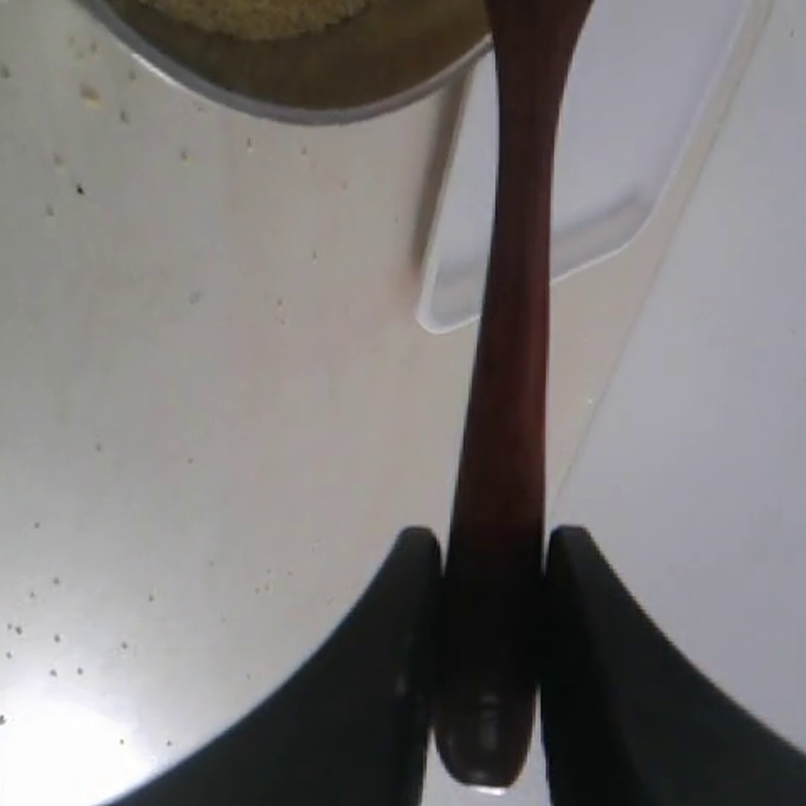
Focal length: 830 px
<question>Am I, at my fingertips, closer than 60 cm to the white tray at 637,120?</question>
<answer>yep</answer>
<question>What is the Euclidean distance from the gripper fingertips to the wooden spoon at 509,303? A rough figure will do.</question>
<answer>I estimate 4 cm.</answer>
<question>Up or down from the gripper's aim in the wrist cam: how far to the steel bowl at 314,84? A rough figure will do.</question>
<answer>7 cm up in the wrist view.</answer>
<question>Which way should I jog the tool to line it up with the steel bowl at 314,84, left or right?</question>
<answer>From what I can see, left.</answer>
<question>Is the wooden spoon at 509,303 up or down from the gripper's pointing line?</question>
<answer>Move up.</answer>
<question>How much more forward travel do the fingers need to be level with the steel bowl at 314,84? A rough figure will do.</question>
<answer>Around 7 cm forward.</answer>
